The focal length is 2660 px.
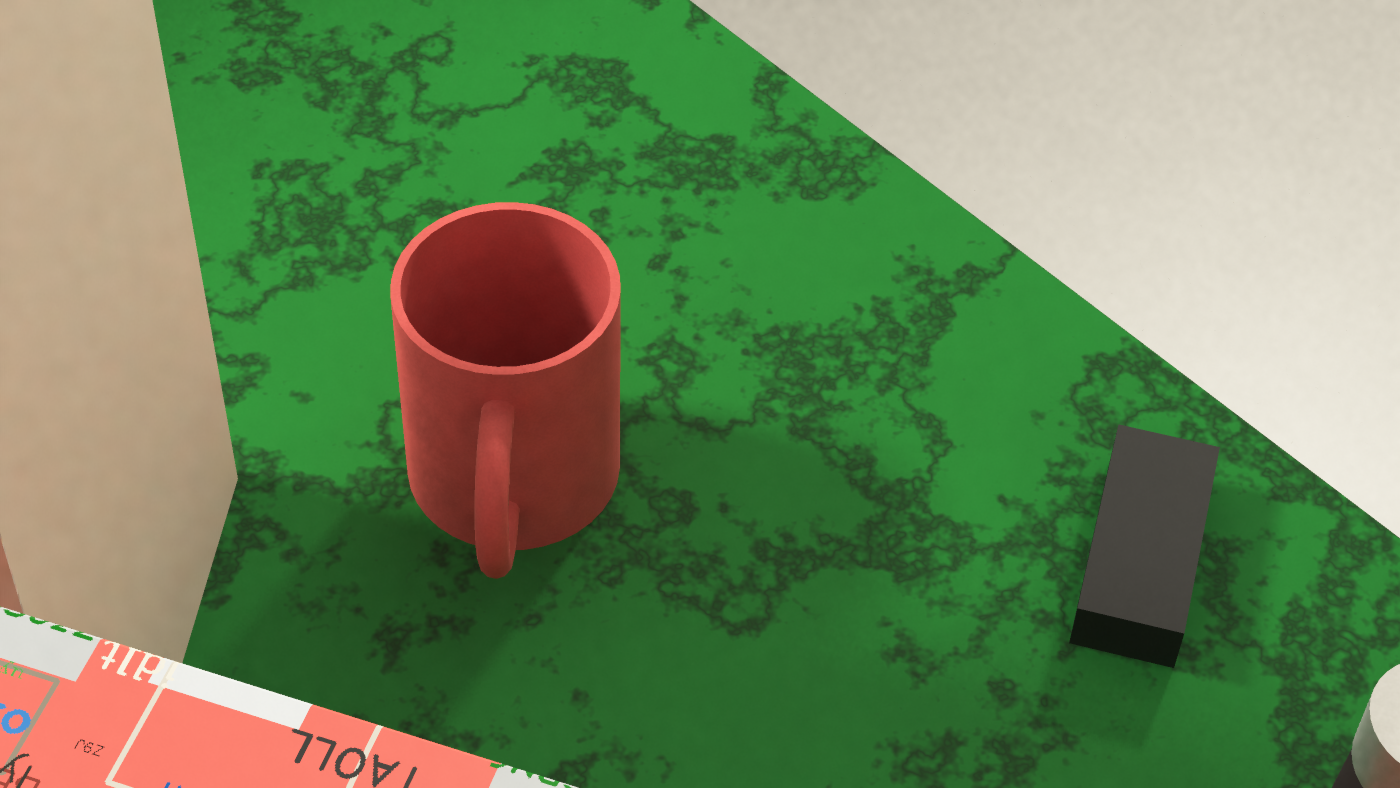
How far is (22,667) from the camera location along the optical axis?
45.7cm

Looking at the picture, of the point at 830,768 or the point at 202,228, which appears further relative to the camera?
the point at 202,228

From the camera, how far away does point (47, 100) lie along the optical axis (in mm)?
622

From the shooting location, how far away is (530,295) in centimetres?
84.8

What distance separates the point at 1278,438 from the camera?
6.767ft

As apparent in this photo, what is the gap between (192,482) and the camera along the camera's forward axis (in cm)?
80.0

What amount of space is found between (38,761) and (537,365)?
0.346 meters

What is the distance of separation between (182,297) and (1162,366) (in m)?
0.334

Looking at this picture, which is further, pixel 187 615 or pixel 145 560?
pixel 187 615

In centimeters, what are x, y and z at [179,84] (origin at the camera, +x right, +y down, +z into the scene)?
(-19.0, -11.3, 97.2)

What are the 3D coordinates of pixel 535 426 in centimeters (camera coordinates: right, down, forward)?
(-4.9, 1.0, 79.7)

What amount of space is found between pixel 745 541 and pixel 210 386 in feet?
0.575

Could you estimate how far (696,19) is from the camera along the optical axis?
100.1cm

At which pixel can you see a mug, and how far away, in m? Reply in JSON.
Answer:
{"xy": [512, 415], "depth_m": 0.784}

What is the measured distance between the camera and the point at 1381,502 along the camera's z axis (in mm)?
2026

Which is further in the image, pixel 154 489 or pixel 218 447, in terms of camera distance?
pixel 218 447

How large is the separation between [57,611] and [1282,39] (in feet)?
6.038

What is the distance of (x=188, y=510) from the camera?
2.623 feet
